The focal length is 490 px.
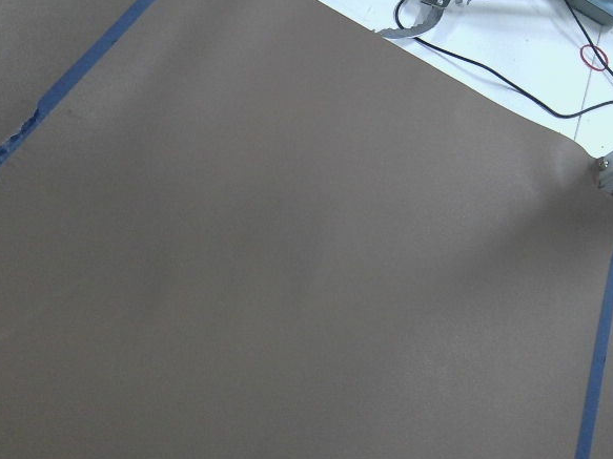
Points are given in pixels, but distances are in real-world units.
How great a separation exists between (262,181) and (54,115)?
0.132m

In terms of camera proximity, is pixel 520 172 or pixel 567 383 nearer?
pixel 567 383

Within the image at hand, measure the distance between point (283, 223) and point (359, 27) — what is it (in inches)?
7.29

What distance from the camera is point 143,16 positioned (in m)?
0.344

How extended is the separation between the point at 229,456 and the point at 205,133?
19.4 cm

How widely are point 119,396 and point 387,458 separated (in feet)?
0.485

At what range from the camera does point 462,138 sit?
1.224ft

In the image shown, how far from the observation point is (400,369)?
29.0 centimetres

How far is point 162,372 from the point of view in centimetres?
26.0

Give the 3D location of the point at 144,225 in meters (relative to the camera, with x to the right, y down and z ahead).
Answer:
(-0.095, -0.002, 0.288)

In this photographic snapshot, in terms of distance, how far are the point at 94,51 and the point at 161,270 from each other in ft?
0.515

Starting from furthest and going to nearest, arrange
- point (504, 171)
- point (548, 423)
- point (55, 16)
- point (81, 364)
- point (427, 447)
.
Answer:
1. point (504, 171)
2. point (55, 16)
3. point (548, 423)
4. point (427, 447)
5. point (81, 364)

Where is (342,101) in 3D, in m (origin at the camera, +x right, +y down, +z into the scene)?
(0.026, -0.094, 0.358)

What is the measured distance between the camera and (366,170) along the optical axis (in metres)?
0.340

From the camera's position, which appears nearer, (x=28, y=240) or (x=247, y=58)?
(x=28, y=240)

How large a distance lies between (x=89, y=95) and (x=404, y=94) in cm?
22.2

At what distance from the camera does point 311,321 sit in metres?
0.290

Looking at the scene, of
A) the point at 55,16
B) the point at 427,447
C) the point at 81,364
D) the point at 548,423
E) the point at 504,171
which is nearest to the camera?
the point at 81,364

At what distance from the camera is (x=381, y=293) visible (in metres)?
0.307

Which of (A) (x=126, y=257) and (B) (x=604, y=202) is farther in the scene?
(B) (x=604, y=202)

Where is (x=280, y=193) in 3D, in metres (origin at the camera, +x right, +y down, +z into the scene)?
(-0.017, -0.023, 0.317)

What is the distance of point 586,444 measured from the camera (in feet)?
0.986

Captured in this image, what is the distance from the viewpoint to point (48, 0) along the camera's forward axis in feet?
1.084
